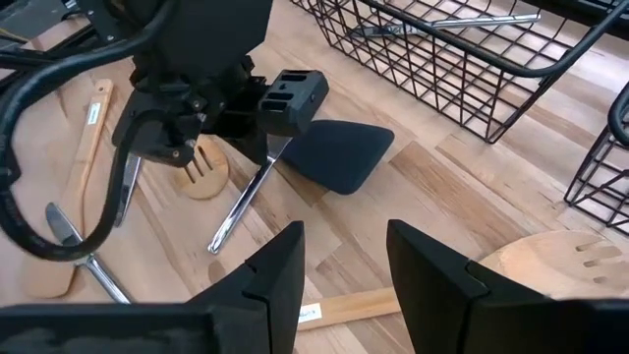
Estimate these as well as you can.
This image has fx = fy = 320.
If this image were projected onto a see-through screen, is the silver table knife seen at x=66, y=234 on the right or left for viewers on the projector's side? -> Left.
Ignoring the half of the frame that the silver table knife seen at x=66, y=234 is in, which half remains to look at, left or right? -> Right.
